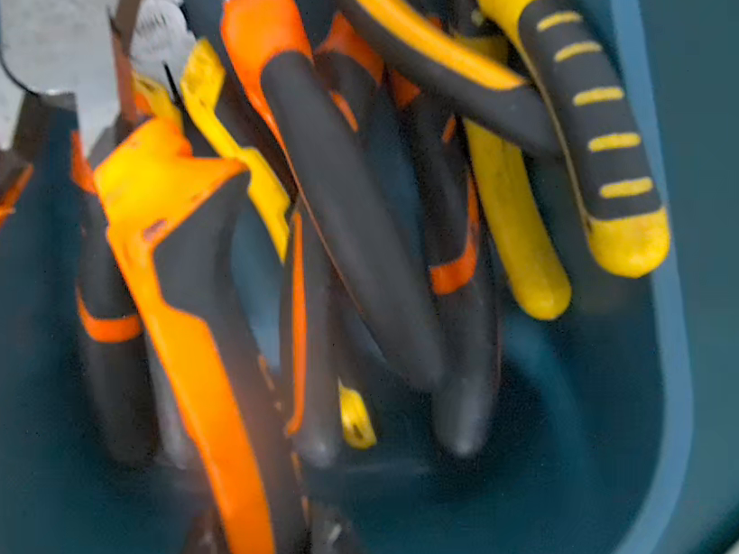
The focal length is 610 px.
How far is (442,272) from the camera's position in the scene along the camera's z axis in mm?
175

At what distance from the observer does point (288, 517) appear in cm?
7.8

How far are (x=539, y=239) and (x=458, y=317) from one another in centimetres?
2.8

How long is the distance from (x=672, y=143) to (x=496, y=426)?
0.10 m

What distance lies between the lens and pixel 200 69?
176 mm

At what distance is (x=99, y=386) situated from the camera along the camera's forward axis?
0.16 m

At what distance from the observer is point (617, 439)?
0.15 metres

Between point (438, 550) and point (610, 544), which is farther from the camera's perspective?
point (438, 550)

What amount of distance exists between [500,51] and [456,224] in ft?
0.14

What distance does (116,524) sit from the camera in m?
0.16

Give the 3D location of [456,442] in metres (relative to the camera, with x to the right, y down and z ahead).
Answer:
(0.021, 0.040, 0.173)

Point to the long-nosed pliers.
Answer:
[64,26]

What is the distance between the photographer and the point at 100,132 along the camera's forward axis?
79 millimetres

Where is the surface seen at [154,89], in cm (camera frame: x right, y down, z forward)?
(-6.6, -5.4, 17.5)

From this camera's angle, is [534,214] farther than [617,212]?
Yes

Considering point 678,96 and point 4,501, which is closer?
point 4,501

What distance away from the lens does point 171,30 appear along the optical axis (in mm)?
175

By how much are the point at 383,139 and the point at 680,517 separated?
13.8 centimetres
